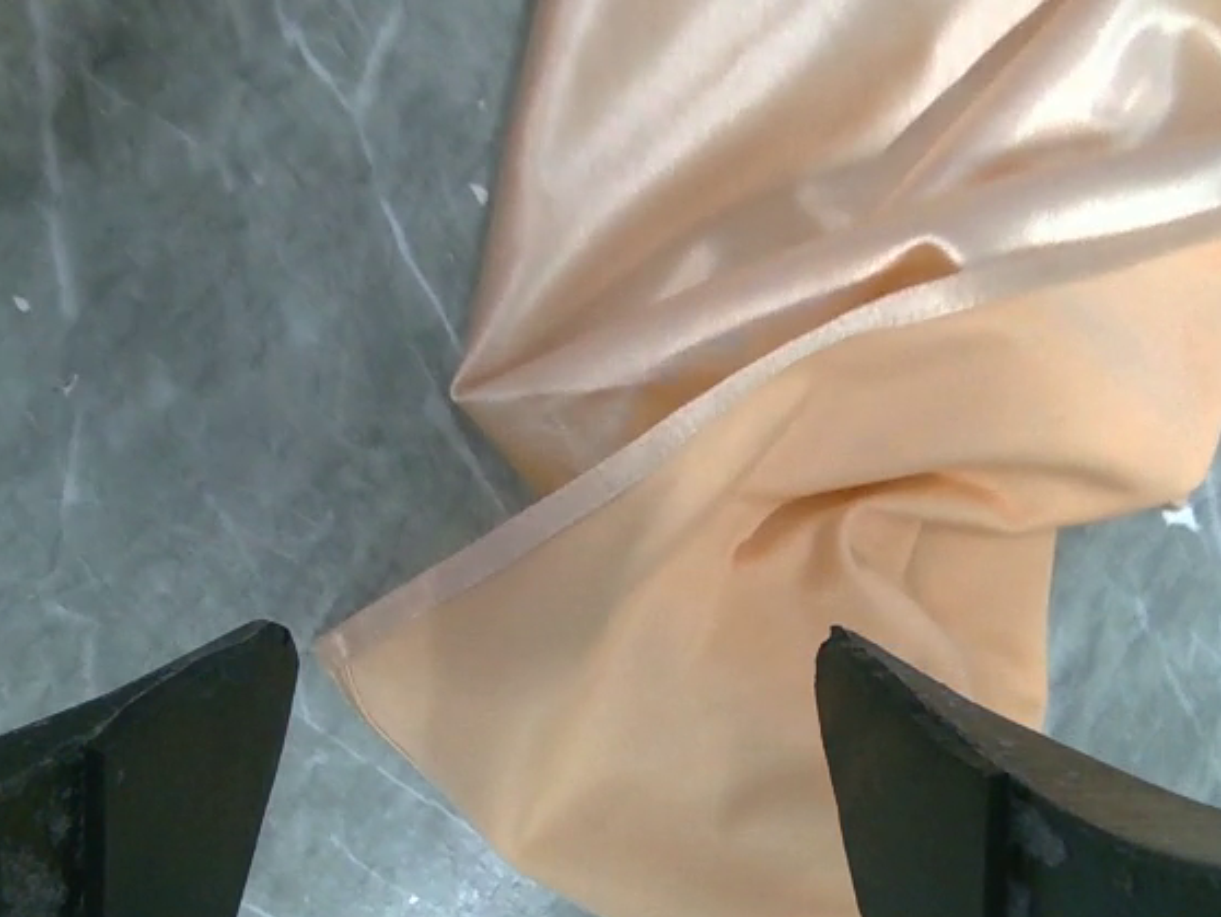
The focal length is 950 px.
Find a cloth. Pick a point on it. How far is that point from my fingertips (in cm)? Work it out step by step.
Where the fingertips would meet: pixel (549, 642), depth ≈ 14.9 cm
Cloth: pixel (896, 235), depth ≈ 21.2 cm
Ahead = object depth − fingertip depth = 21.2 − 14.9 = 6.3 cm
Right of the fingertips ≈ 7.5 cm
Down from the fingertips ≈ -8.4 cm
Total distance = √(ahead² + right² + down²) = √(6.3² + 7.5² + (-8.4)²) = 12.9 cm
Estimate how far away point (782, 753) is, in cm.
25.4
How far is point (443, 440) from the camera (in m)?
0.242
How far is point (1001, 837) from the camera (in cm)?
8.3
